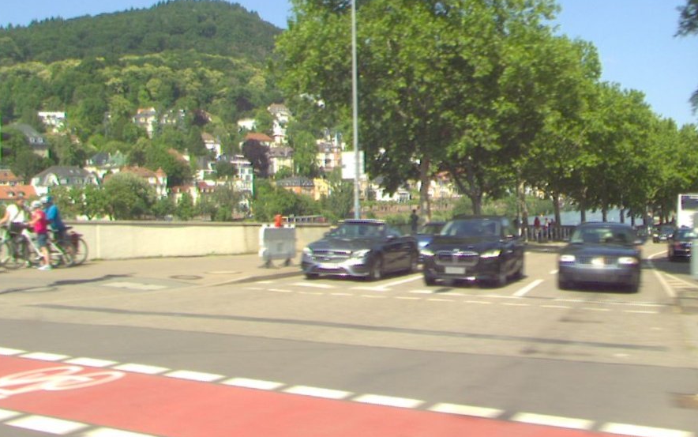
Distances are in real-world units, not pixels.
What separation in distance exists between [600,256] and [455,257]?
3044 millimetres

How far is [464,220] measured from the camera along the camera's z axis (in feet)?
60.0

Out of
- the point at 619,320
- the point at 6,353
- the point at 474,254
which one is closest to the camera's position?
the point at 6,353

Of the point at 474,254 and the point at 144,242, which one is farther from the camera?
the point at 144,242

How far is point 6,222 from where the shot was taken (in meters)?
19.7

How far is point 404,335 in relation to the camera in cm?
994

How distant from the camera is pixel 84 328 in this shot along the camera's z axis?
412 inches

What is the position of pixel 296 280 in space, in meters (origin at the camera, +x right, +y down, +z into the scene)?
(-1.18, 1.39, 18.19)

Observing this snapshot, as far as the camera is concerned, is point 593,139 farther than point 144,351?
Yes

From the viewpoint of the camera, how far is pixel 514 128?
34.5 meters

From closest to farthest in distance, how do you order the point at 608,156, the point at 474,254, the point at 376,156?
1. the point at 474,254
2. the point at 376,156
3. the point at 608,156

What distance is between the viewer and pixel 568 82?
33.9 m

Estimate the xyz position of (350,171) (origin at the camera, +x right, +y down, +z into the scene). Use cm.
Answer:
(13, -153, 2606)

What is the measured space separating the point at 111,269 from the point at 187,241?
6958mm

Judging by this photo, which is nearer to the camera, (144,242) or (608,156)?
(144,242)

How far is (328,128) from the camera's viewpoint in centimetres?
3674

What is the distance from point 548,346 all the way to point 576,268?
23.1ft

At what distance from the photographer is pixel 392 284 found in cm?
1720

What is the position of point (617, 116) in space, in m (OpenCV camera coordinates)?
(18.50, -6.75, 51.65)

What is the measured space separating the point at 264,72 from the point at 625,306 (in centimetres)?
2845

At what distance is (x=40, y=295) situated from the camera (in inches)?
559

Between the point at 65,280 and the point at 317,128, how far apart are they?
70.5 ft

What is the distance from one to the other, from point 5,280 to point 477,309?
963 cm
